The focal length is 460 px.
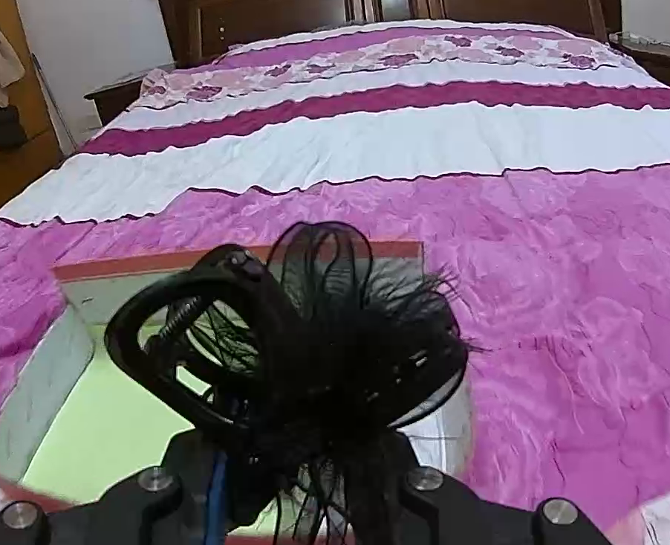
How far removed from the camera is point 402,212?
0.451 meters

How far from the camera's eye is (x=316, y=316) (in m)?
0.103

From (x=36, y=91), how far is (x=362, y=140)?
2221 millimetres

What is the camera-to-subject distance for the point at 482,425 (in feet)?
0.791

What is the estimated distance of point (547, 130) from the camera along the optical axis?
2.030 ft

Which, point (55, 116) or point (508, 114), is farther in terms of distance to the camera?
point (55, 116)

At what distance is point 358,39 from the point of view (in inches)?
53.05

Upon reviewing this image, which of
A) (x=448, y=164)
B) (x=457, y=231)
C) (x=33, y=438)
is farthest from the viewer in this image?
(x=448, y=164)

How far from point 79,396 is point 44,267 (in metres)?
0.274

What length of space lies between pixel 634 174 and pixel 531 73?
0.579 metres

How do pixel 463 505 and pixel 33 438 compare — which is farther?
pixel 33 438

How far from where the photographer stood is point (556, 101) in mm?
746

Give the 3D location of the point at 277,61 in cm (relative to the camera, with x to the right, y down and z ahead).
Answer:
(-17.0, -67.1, 133.1)

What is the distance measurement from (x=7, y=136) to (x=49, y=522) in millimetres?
2377

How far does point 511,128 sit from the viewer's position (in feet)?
2.064

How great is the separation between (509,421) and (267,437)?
0.191m

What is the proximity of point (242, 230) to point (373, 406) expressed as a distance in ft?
1.258

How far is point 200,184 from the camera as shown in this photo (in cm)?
57.2

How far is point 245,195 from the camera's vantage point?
1.749 ft

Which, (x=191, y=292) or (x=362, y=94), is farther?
(x=362, y=94)

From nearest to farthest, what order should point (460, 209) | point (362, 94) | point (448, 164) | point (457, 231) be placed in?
point (457, 231)
point (460, 209)
point (448, 164)
point (362, 94)

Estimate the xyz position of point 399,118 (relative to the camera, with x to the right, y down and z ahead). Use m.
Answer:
(0.110, -0.251, 0.713)

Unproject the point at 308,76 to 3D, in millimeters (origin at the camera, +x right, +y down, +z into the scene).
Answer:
(-61, -515, 1123)
